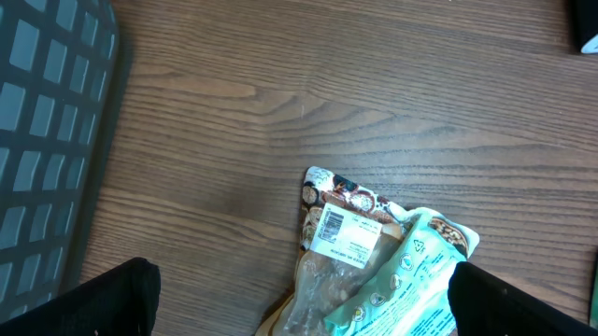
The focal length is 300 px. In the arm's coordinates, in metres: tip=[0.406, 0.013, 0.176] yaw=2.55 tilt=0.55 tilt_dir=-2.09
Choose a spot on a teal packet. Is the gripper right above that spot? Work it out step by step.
Teal packet: pixel (399, 306)
Going straight down, the gripper lands at: (306, 228)
Gap right in the image ≈ 0.069 m
Gap up in the image ≈ -0.054 m
Image right, in the arm's axes = (cos(yaw), sin(yaw)) = (cos(2.55), sin(2.55)) = (-0.830, 0.558)
Image up, in the arm's axes = (-sin(yaw), cos(yaw)) = (-0.558, -0.830)
Move = gap right × image right + gap up × image up = 0.069 × (-0.830, 0.558) + (-0.054) × (-0.558, -0.830) = (-0.027, 0.083) m
New position = tip + move = (0.406, 0.013) + (-0.027, 0.083) = (0.379, 0.096) m
Distance to move = √((-0.027)² + 0.083²) = 0.087 m
Lined up (within 0.02 m)? 0.087 ≥ 0.02, so no
